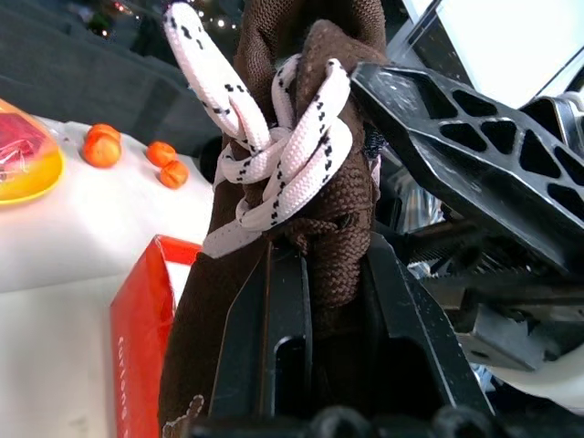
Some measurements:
| the point at column 315, row 179 distance from viewpoint | 72 mm |
| estimated depth of the point at column 373, row 104 | 79 mm |
| straight-line distance the point at column 373, row 104 to the point at column 143, row 126 | 533 mm |
| nearer to lens (the point at column 383, row 132 / the point at column 143, row 126) | the point at column 383, row 132 |
| the point at column 326, row 232 depth | 72 mm |
| spatial distance the point at column 383, row 132 to the point at column 315, row 179 | 22 mm |
| the point at column 304, row 218 depth (from camera) | 73 mm |
| the point at column 319, row 177 camera range | 73 mm |
